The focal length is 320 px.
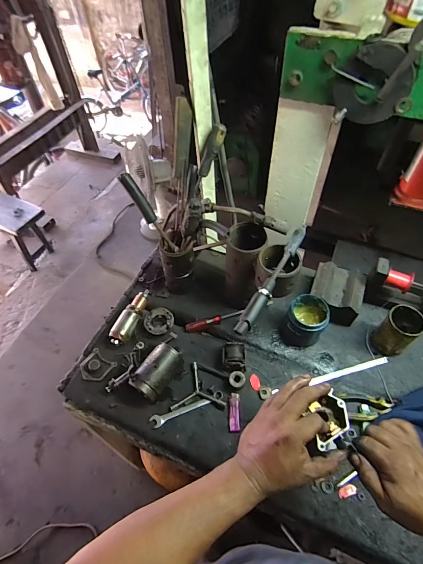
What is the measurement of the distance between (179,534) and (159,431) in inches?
13.23

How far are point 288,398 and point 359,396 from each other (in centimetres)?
34.6

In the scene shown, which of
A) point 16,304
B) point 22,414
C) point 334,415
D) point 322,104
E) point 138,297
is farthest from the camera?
point 16,304

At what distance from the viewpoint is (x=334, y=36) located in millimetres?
590

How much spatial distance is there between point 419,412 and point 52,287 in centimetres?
232.0

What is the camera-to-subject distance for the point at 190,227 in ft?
2.203

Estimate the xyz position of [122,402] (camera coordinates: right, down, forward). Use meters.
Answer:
(-0.202, 0.272, 0.735)

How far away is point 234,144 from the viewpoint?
2077mm

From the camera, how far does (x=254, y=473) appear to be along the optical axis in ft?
1.400

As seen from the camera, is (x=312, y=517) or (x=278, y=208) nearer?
(x=312, y=517)

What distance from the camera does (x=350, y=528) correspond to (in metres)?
0.580

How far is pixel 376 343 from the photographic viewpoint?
2.587 feet

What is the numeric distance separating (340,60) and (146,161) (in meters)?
1.417

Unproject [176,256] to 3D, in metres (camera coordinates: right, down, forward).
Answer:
(-0.084, -0.062, 0.775)

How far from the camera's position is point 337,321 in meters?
0.860

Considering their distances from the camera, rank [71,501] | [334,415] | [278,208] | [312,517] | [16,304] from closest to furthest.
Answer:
[334,415] < [312,517] < [278,208] < [71,501] < [16,304]

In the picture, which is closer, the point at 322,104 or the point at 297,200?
the point at 322,104

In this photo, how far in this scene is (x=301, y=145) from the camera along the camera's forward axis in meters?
0.796

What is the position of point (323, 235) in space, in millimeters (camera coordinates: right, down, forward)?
(495, -208, 1429)

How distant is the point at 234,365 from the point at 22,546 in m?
1.178

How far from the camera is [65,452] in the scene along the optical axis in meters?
1.462

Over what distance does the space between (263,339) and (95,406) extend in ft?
1.391

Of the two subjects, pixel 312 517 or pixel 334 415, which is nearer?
pixel 334 415
